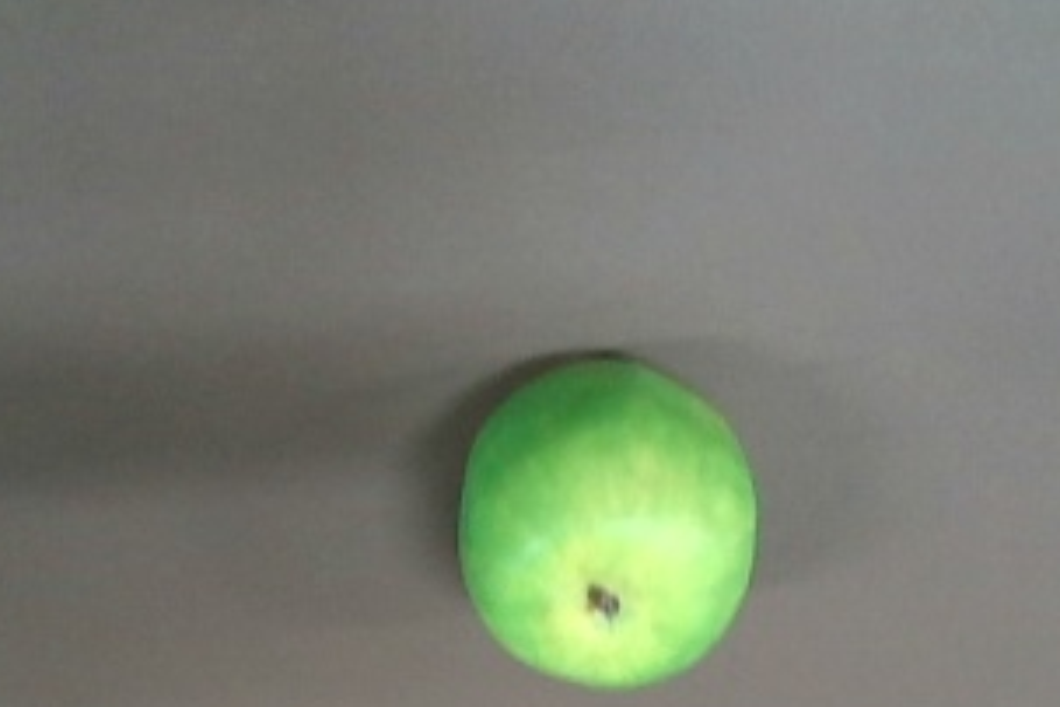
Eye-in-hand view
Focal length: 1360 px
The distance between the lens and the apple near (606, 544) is 32.8 centimetres.
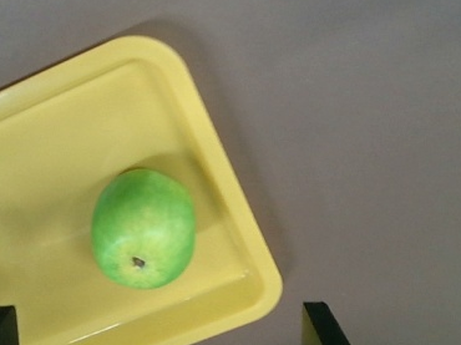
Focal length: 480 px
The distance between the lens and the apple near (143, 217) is 32.1 centimetres.
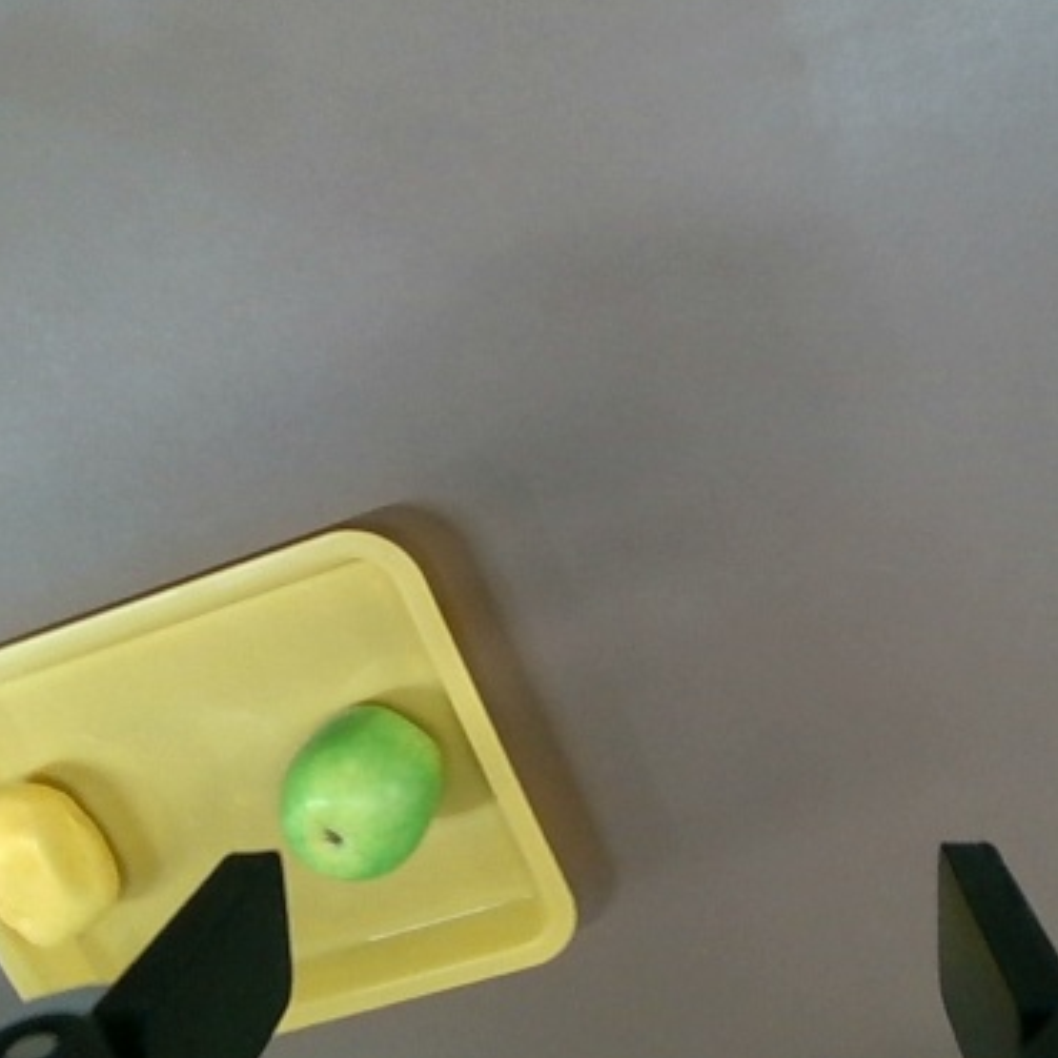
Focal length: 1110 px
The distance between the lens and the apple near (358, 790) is 53.3 centimetres.
